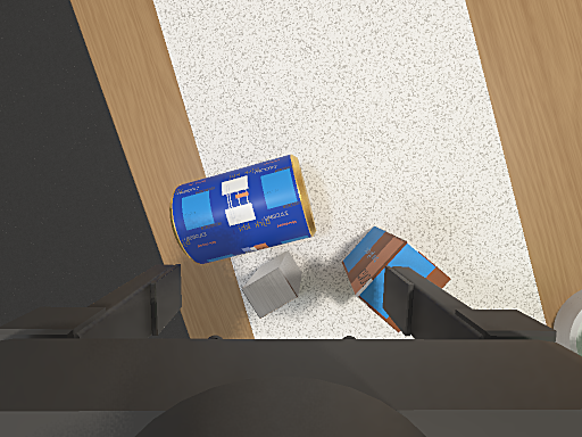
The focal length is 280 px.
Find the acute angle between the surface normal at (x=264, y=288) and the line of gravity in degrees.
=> roughly 0°
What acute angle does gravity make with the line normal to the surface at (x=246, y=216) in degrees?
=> roughly 8°
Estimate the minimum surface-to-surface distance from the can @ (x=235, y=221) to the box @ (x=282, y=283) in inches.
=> roughly 0.5 inches
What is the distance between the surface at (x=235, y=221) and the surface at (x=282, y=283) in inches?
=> roughly 2.4 inches
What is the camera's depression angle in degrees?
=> roughly 84°
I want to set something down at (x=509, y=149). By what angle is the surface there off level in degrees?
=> roughly 0°
